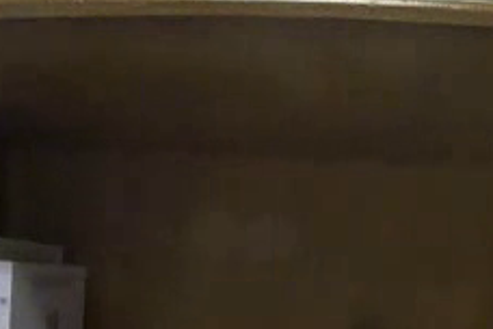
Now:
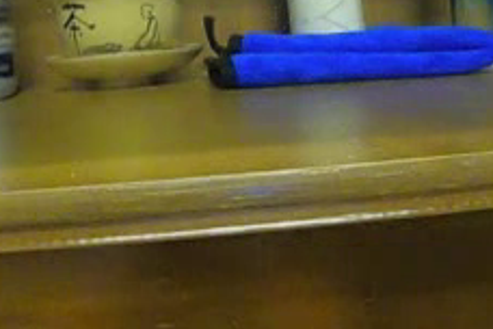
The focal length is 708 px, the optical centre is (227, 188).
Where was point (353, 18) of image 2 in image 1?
out of view
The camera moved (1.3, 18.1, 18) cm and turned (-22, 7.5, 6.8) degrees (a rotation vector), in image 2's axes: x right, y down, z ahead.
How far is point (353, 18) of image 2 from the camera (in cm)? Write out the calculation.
In image 1: out of view, so can't triangulate
Depth ≈ 39.2 cm
